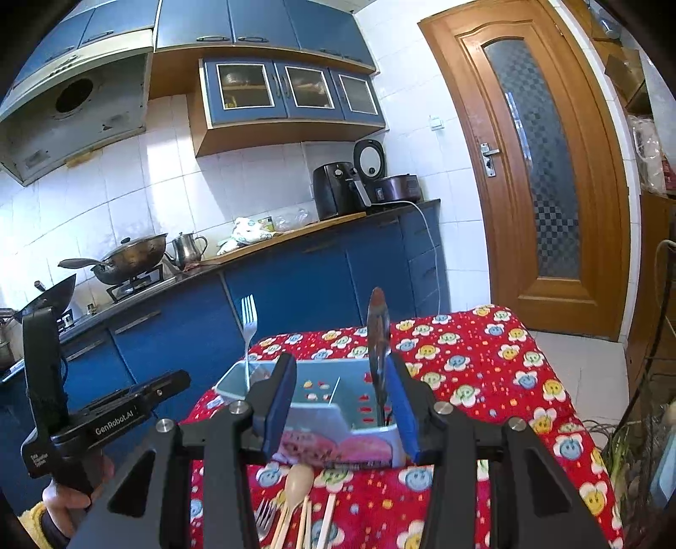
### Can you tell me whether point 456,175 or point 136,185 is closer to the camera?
point 136,185

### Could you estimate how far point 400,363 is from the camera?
10.6 cm

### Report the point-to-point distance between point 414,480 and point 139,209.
130.1 cm

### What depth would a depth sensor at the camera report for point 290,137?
119.7 cm

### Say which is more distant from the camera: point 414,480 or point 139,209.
point 139,209

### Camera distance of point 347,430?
20.2 cm

